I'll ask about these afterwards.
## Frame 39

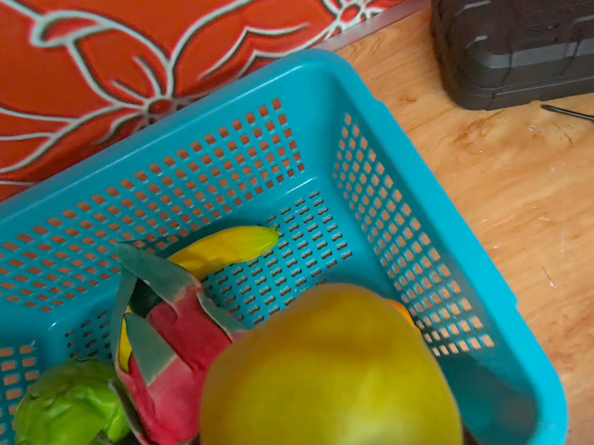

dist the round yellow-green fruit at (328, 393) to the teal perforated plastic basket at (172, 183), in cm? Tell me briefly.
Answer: That's roughly 22.7 cm.
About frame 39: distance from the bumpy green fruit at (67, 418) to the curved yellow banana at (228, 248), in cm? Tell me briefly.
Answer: About 14.3 cm.
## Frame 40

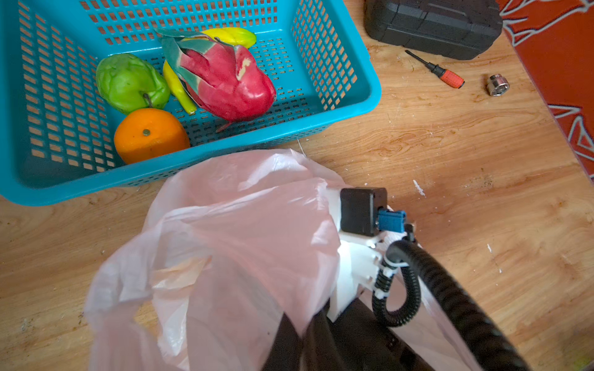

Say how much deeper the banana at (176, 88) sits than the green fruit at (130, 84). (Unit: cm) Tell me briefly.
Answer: Just about 4.6 cm.
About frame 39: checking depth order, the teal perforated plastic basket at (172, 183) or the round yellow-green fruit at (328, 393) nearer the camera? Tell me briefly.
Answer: the round yellow-green fruit
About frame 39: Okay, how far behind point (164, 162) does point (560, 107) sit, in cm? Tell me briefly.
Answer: Looks like 4.5 cm.
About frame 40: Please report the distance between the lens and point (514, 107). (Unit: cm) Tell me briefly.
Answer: The camera is 42.7 cm from point (514, 107).
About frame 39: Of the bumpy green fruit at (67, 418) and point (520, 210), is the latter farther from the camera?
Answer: yes
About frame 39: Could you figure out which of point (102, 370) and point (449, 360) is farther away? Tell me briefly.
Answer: Point (102, 370) is deeper.
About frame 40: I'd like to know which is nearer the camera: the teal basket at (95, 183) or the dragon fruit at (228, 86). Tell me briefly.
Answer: The closer one is the teal basket.
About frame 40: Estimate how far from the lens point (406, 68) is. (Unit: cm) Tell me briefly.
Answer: Approximately 40.4 cm.
